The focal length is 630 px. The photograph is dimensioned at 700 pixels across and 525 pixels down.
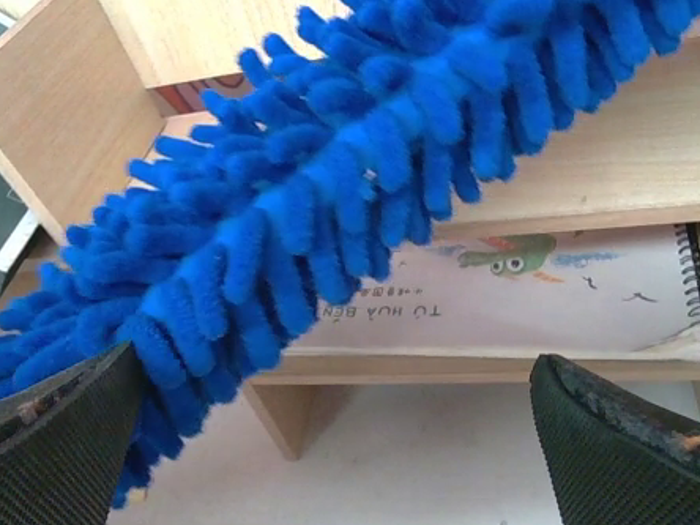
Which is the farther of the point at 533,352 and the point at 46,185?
the point at 533,352

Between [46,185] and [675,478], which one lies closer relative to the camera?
[675,478]

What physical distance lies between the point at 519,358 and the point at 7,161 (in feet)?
1.012

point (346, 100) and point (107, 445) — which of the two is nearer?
point (107, 445)

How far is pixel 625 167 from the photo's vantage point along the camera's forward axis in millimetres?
305

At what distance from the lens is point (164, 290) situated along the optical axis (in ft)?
0.481

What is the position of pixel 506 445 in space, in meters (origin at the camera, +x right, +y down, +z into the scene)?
(0.123, 0.143, 0.483)

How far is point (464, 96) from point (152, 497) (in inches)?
19.15

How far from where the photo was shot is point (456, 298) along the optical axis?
417 mm

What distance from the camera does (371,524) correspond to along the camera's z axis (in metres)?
0.463

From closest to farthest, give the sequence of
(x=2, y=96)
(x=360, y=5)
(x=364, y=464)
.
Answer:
(x=360, y=5) < (x=2, y=96) < (x=364, y=464)

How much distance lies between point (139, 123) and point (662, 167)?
32.5cm

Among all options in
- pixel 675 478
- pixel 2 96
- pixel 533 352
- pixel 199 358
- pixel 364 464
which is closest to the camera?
pixel 675 478

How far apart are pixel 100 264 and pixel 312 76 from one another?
0.235ft

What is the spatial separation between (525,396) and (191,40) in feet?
1.210

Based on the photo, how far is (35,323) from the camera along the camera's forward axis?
169 millimetres

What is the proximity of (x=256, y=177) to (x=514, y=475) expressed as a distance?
1.275ft

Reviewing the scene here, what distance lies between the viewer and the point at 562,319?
1.259 ft

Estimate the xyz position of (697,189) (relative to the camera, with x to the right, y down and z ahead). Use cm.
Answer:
(15.7, -3.3, 28.3)

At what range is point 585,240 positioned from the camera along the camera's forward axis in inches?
16.43

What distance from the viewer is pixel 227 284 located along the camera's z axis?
0.144 meters

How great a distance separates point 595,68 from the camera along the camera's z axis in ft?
0.527

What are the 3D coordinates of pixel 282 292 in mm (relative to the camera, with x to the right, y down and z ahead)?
(-16, 7, 149)
